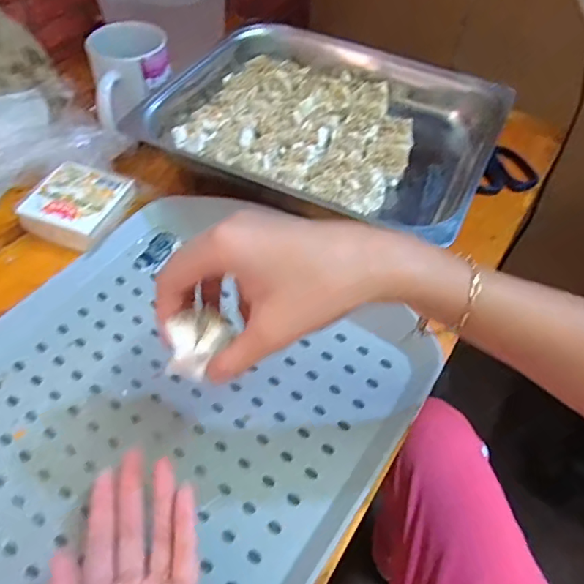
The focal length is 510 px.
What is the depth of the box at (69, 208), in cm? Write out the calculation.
Edge pixels: (31, 191), (119, 223)
True size ≈ 8.7 cm
Apparent size = √((119 − 31)² + (223 − 191)²) = 94 px
Depth = focal length × true size ÷ apparent size = 510 × 8.7 ÷ 94 = 47.2 cm
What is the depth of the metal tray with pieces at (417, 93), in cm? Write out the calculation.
Edge pixels: (121, 120), (466, 217)
True size ≈ 37.0 cm
Apparent size = √((466 − 121)² + (217 − 120)²) = 358 px
Depth = focal length × true size ÷ apparent size = 510 × 37.0 ÷ 358 = 52.7 cm
